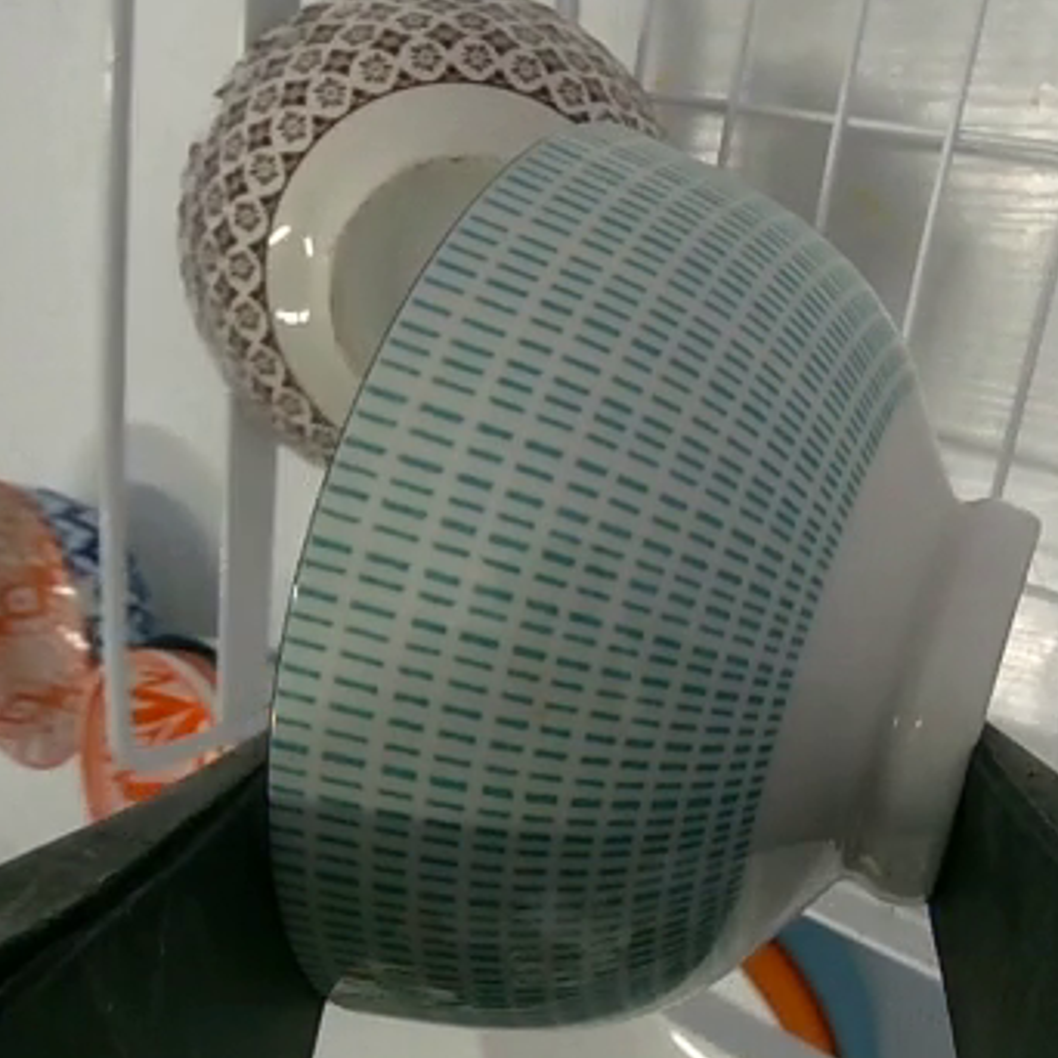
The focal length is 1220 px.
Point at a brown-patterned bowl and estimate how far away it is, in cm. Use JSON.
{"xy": [369, 112], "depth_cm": 22.0}
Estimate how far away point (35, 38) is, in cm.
48.7
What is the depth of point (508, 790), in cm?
10.7
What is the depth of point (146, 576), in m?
0.514
